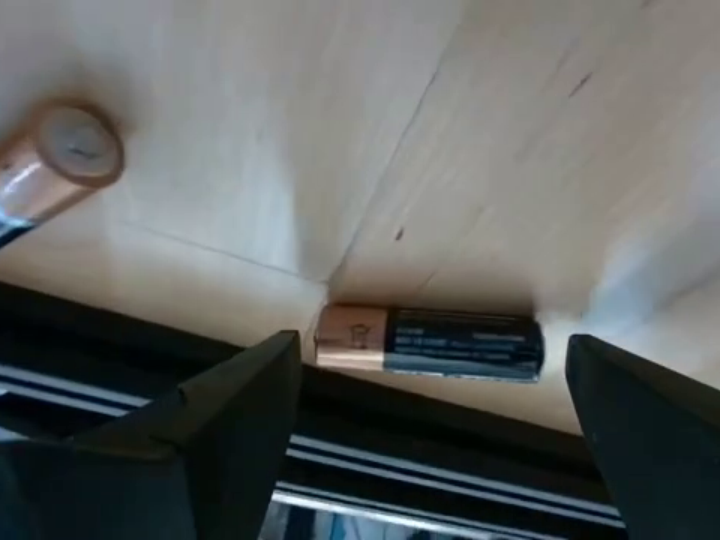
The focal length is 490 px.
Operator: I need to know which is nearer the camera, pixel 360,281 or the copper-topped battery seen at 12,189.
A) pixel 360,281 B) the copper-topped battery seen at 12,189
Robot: B
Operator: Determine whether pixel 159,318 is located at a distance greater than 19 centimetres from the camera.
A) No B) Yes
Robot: A
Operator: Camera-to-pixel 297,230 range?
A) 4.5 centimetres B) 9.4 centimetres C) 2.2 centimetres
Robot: B
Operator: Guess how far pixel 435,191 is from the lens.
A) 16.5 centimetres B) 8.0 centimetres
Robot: B
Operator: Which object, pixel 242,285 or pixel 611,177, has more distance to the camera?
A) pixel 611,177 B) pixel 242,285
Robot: B
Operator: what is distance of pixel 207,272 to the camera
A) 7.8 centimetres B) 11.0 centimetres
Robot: B
